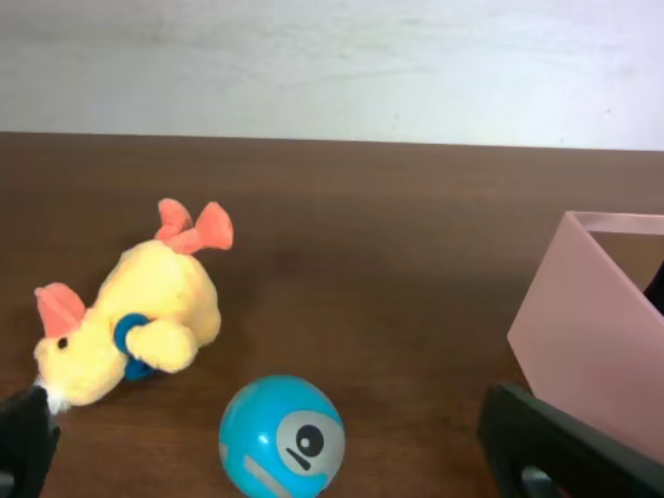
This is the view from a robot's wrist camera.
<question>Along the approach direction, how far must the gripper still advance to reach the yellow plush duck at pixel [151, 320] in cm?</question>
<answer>14.4</answer>
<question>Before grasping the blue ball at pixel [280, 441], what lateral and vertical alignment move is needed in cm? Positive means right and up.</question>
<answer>(0.4, -8.1)</answer>
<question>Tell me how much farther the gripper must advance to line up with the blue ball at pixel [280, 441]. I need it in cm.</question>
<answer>6.1</answer>
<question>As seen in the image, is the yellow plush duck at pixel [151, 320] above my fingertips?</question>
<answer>yes</answer>
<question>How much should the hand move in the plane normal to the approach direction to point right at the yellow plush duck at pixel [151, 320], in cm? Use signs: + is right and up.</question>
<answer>(-6.9, -7.8)</answer>
